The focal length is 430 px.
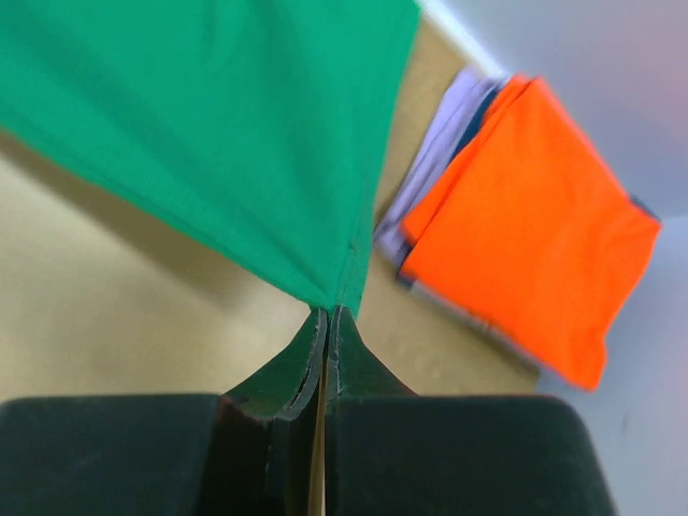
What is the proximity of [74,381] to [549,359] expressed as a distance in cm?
38.6

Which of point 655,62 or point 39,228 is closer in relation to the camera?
point 39,228

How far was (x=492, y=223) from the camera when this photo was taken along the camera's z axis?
374 mm

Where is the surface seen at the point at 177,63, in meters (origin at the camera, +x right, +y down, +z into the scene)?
(-0.131, -0.153, 0.328)

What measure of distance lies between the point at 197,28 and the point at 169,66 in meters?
0.04

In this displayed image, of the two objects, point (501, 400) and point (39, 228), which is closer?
point (501, 400)

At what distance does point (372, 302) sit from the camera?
1.275 feet

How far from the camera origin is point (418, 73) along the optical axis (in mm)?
426

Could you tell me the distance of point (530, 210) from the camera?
388 mm

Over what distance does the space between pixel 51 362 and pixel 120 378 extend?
0.05m

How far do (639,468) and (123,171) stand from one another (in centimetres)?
47.5

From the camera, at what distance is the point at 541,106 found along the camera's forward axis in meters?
0.38

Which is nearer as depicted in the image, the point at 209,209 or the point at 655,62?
the point at 209,209

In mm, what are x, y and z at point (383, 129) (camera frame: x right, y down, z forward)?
(35, -123, 398)

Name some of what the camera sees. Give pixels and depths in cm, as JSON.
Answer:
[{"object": "pale lavender t-shirt", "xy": [443, 151], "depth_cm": 41.5}, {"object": "folded orange t-shirt", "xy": [516, 215], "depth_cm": 38.2}]

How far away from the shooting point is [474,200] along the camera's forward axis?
368mm

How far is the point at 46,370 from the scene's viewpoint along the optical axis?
0.979ft

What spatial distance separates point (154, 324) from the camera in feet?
1.06
